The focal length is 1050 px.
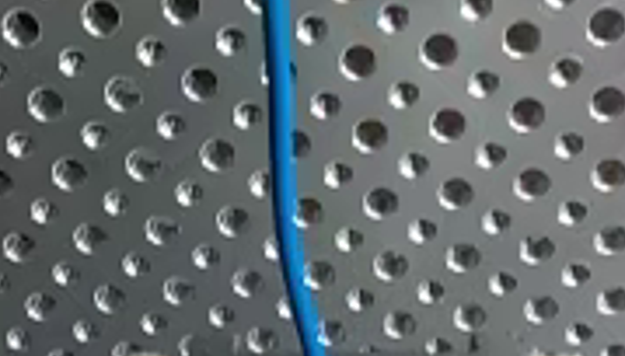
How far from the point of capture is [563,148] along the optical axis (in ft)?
0.888

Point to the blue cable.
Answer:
[284, 95]

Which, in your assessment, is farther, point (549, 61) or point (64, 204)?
point (64, 204)

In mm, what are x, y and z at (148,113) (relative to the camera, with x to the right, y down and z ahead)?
(-41, -16, 269)

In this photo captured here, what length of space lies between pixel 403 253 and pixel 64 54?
0.333 ft

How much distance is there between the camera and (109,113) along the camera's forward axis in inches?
10.59

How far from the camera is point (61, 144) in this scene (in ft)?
0.898

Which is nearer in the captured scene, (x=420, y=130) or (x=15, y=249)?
(x=420, y=130)

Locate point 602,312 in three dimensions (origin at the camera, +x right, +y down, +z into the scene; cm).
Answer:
(8.1, 3.8, 29.0)

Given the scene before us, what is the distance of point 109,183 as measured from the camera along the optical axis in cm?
27.9

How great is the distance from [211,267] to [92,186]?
3.9cm

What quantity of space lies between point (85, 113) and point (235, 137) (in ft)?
0.126

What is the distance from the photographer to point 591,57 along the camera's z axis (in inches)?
10.09

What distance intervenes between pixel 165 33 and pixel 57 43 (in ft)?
0.088

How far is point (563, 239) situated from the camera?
0.918 feet

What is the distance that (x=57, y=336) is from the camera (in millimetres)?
302

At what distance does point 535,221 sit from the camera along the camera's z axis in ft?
0.911
